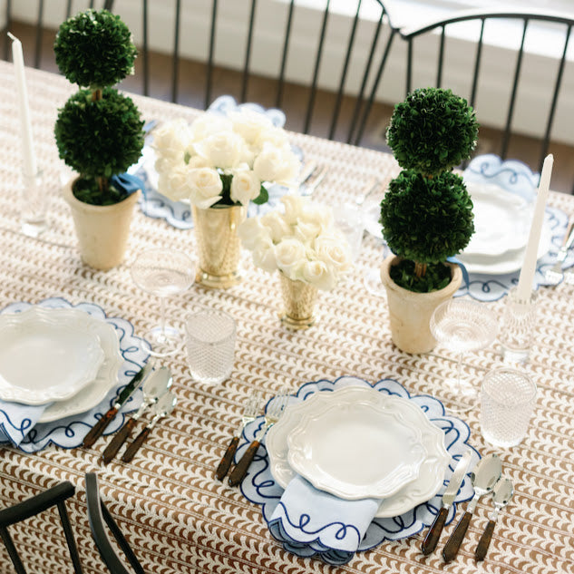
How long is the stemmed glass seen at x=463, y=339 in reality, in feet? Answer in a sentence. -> In real life, the stemmed glass seen at x=463, y=339 is about 0.6 ft long.
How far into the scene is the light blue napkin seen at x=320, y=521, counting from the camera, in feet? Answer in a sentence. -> The estimated depth of the light blue napkin seen at x=320, y=521 from the camera is 5.6 ft.
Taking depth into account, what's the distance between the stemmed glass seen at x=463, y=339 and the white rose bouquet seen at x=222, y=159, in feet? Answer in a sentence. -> Between the stemmed glass seen at x=463, y=339 and the white rose bouquet seen at x=222, y=159, the distance is 1.5 ft.
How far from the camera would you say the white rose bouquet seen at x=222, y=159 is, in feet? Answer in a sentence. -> From the look of it, the white rose bouquet seen at x=222, y=159 is 6.4 ft from the camera.
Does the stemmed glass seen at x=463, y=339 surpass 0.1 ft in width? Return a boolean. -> true
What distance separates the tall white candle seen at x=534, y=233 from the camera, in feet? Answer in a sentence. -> The tall white candle seen at x=534, y=233 has a depth from the camera of 6.3 ft.
